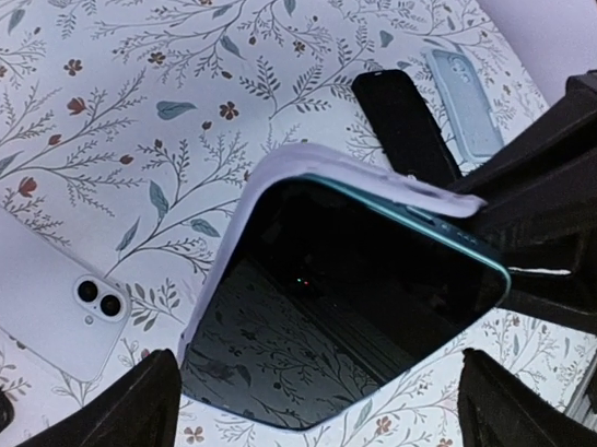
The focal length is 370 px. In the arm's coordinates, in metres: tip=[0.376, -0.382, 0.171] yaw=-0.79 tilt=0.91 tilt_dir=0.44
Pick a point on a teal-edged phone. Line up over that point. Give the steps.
Teal-edged phone: pixel (331, 310)
Spot straight below the gripper: (294, 367)
Offset right in the picture ~ 0.001 m
Offset up in the picture ~ 0.018 m
Picture right, in the arm's axes = (cos(yaw), sin(yaw)) = (cos(-0.79), sin(-0.79)) = (0.704, -0.710)
Picture up, in the arm's axes = (-sin(yaw), cos(yaw)) = (0.710, 0.704)
Move = offset right * picture right + offset up * picture up = 0.001 * (0.704, -0.710) + 0.018 * (0.710, 0.704) = (0.013, 0.012) m
Goal = tip + move = (0.376, -0.382) + (0.013, 0.012) = (0.389, -0.370) m
Length of the move = sqrt(0.013**2 + 0.012**2) = 0.018 m
Lined up before the move (within 0.02 m)? 0.018 < 0.02, so yes
